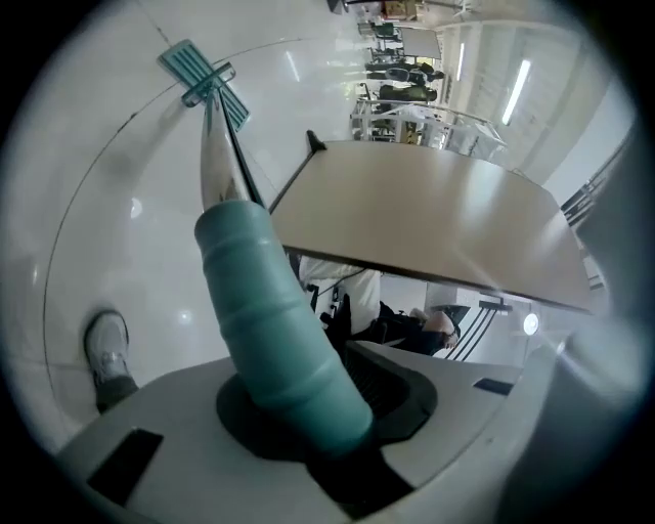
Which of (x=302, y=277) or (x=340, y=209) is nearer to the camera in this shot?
(x=340, y=209)

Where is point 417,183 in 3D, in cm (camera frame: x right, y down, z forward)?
(39.3, -34.4, 58.3)

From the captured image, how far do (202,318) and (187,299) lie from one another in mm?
89

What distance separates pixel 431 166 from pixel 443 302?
143.56 inches

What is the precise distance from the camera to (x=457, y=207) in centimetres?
49.2

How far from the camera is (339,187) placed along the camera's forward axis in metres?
0.649

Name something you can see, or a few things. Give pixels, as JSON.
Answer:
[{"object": "ribbed teal grip", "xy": [271, 316]}]

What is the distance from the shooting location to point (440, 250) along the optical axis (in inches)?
17.01

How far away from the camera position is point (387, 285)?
3.494 metres

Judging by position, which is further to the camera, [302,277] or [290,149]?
[302,277]

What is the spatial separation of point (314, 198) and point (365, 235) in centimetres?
29.9

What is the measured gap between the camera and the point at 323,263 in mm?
872

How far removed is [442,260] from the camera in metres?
0.416

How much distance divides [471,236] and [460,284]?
19.5 cm

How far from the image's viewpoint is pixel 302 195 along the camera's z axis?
2.186ft

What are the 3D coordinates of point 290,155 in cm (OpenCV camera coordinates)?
(-19.9, -56.7, 71.4)

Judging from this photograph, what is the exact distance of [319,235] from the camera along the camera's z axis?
0.540 metres

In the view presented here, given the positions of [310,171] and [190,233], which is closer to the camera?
[190,233]
